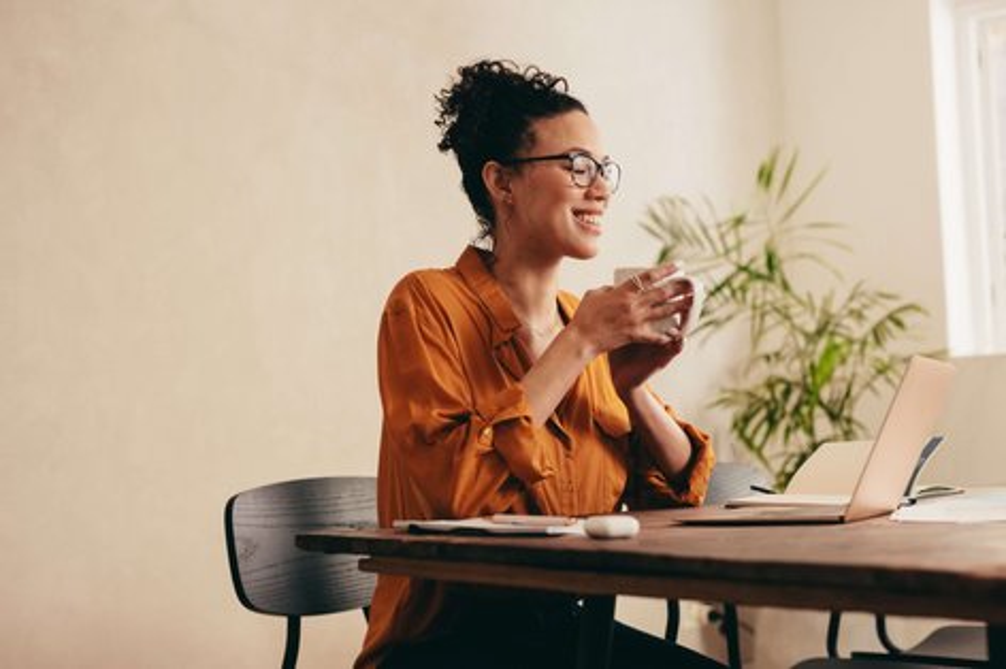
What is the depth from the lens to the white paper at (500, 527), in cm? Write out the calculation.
Opposite edges: (394, 522), (583, 526)
Physical size across the view ≈ 20.1 cm
Apparent size = √((583 - 394)² + (526 - 522)²) = 189 px
Focal length ≈ 1220 px
Distance = focal length · physical size / apparent size = 1220 · 20.1 / 189 = 129.7 cm
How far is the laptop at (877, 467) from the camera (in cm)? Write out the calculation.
Opposite edges: (703, 525), (943, 361)
Physical size across the view ≈ 33.0 cm
Apparent size = √((943 - 703)² + (525 - 361)²) = 291 px
Distance = focal length · physical size / apparent size = 1220 · 33.0 / 291 = 138.4 cm
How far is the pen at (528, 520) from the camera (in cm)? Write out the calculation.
Opposite edges: (490, 519), (575, 522)
Physical size across the view ≈ 9.5 cm
Apparent size = √((575 - 490)² + (522 - 519)²) = 85 px
Distance = focal length · physical size / apparent size = 1220 · 9.5 / 85 = 136.4 cm
